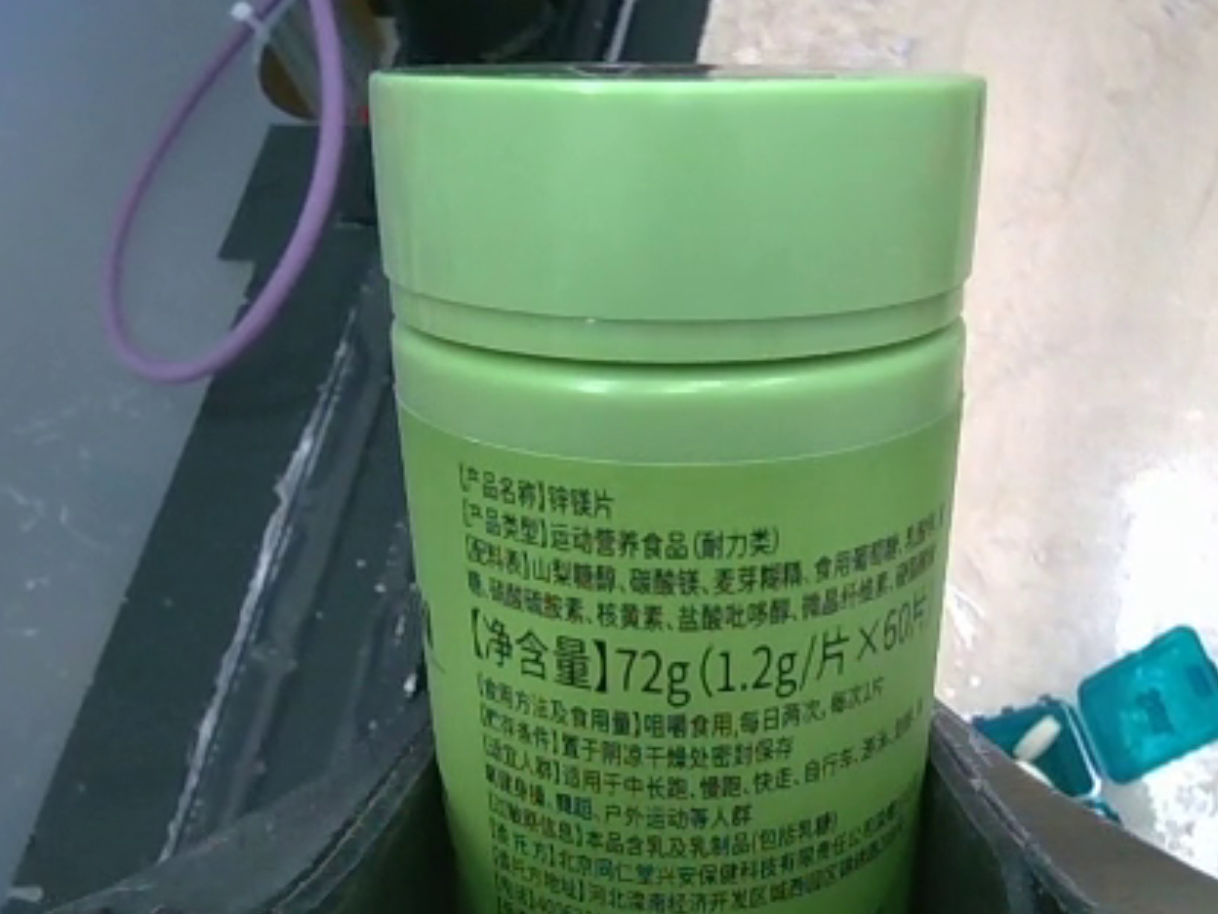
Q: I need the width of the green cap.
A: 1.8 centimetres
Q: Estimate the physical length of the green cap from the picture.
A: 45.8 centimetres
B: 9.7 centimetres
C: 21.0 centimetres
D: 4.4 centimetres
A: D
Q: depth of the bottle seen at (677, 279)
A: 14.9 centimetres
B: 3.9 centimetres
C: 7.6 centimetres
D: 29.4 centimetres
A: C
